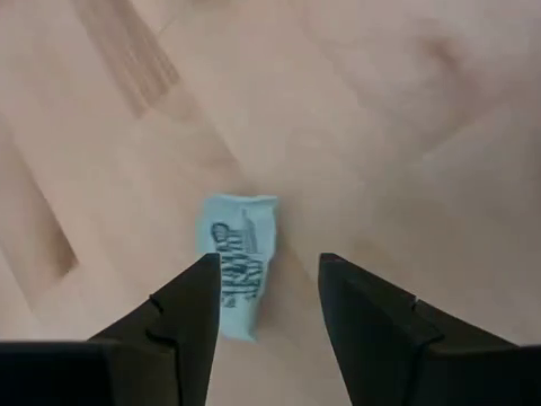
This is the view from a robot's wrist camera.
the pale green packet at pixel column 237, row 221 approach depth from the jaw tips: 3 cm
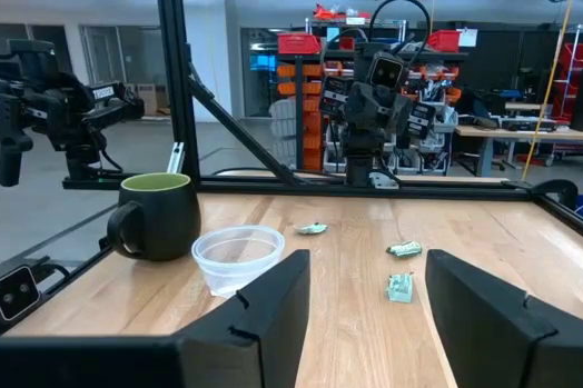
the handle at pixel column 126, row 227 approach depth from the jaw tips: 29 cm
